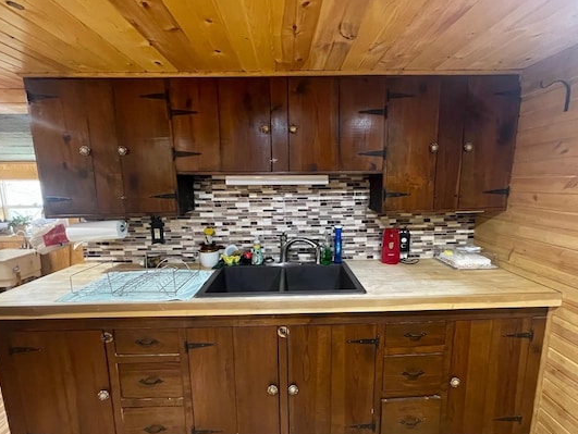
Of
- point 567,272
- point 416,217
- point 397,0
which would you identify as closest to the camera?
point 397,0

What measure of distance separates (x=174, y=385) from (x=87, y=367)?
44 centimetres

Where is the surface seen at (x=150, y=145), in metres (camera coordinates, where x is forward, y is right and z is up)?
(1.66, -0.80, 0.41)

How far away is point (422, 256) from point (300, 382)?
1213 mm

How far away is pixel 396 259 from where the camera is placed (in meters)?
1.86

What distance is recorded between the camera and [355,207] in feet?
6.43

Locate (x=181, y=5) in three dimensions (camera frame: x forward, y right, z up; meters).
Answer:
(1.01, -0.37, 0.74)

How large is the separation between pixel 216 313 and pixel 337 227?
39.2 inches

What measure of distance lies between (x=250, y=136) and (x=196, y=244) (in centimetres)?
87

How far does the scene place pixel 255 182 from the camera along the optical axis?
5.52 feet

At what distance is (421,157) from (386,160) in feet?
0.68

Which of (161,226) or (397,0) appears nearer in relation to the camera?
(397,0)

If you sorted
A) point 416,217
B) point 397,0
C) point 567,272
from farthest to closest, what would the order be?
point 416,217
point 567,272
point 397,0

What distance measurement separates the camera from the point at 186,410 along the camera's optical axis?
1.45m

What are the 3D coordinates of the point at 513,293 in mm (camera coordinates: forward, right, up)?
(1339, 1122, -382)

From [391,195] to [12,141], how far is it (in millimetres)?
4384

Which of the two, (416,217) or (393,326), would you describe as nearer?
(393,326)

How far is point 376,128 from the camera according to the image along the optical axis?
5.32 ft

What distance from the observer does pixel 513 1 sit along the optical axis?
943 mm

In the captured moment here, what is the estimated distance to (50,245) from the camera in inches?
65.6

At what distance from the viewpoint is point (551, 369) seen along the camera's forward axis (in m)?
1.34

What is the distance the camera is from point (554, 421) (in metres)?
1.31
